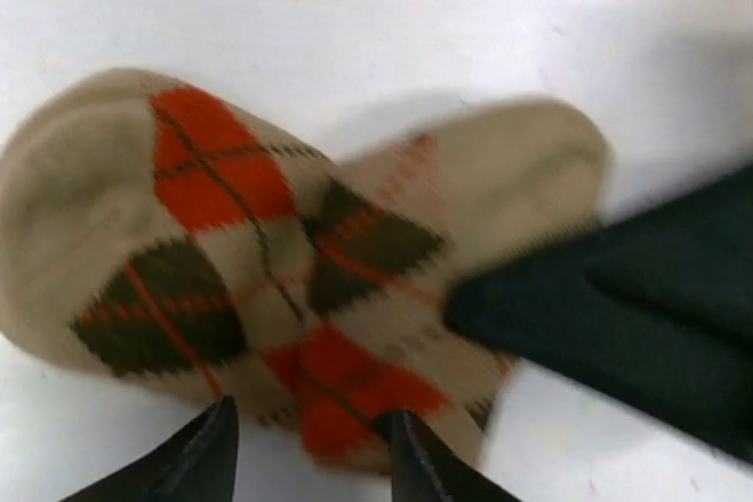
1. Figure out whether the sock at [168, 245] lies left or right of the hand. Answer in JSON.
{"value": "left"}
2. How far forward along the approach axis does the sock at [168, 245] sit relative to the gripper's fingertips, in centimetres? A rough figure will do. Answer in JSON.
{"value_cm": 3}
